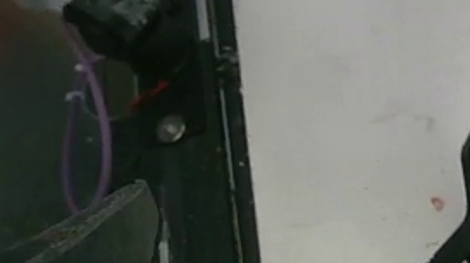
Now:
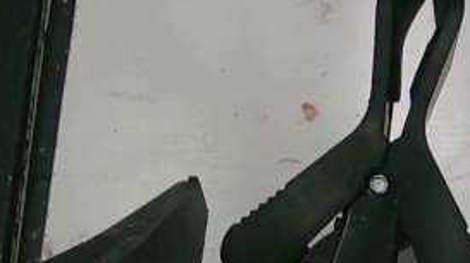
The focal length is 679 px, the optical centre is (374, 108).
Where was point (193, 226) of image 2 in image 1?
on the gripper
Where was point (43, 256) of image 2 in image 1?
out of view
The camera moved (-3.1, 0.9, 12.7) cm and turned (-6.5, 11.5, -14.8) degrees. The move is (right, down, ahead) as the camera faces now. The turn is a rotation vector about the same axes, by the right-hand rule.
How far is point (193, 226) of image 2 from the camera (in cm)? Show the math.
In image 1: it moves with the camera, so can't triangulate
Depth by eye ~ 13.7 cm
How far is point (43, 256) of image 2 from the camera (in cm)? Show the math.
In image 1: out of view, so can't triangulate
Depth by eye ~ 39.3 cm
